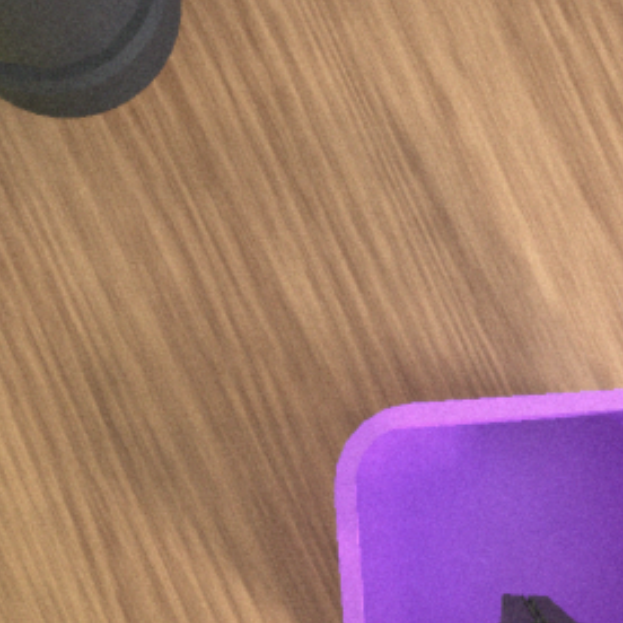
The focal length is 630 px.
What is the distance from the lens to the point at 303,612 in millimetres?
230

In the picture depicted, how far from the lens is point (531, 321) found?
24.8 cm

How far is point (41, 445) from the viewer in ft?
0.822

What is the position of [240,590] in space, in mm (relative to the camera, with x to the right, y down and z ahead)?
(-28, 110, 233)

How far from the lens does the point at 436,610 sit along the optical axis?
0.223 m

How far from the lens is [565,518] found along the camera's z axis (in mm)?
227

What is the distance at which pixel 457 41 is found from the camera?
10.75 inches

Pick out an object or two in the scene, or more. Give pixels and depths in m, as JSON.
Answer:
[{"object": "bin", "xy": [576, 529], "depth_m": 0.226}]

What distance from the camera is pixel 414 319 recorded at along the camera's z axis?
0.824 feet

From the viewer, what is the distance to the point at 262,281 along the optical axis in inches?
10.17

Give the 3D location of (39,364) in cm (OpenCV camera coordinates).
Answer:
(-10.5, 2.4, 25.7)
